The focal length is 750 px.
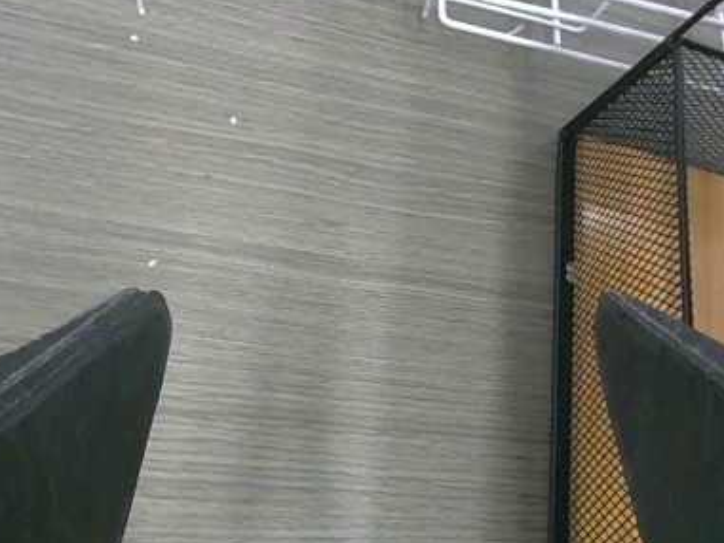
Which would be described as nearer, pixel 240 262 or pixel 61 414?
pixel 61 414

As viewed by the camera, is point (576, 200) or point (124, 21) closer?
point (124, 21)

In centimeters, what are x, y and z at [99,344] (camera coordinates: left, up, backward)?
(3.9, -1.1, -11.3)

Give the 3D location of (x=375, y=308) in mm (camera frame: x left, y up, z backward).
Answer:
(-6, -15, -317)

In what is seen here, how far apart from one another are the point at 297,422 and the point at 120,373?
0.177 meters

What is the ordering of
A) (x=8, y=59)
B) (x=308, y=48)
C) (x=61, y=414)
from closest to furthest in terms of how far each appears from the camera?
(x=61, y=414), (x=8, y=59), (x=308, y=48)

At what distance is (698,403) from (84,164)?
0.255 metres

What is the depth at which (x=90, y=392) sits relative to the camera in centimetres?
11.0

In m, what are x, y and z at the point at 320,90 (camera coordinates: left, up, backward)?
(0.019, 0.083, -0.338)

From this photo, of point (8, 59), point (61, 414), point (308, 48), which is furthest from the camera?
point (308, 48)

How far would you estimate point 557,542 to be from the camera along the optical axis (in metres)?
0.302

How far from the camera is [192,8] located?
0.329m

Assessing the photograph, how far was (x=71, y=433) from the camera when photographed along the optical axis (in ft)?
0.341

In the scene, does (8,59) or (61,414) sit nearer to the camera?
(61,414)

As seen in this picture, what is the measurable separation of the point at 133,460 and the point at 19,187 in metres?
0.191

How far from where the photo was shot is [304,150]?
12.87 inches

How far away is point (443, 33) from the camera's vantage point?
36.7 centimetres

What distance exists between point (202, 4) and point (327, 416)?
7.45 inches

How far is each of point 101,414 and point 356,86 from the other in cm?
25.5

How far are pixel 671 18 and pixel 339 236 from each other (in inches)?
9.88

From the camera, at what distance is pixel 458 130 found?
1.160 ft

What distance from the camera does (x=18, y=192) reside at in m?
0.287

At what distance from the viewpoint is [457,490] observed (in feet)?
1.002
